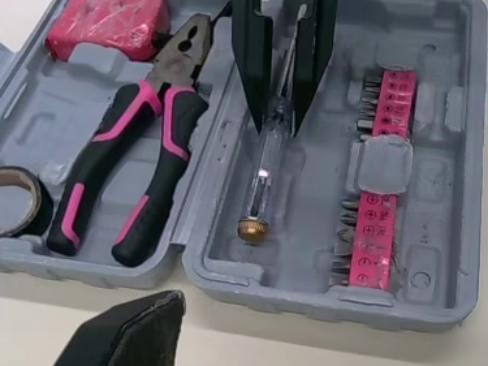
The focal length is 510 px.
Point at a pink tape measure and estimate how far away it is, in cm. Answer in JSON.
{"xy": [103, 20], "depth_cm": 28.3}
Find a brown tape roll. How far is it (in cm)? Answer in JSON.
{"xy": [1, 176], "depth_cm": 24.4}
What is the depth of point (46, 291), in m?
0.224
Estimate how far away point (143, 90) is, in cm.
25.7
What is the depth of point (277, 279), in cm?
21.7
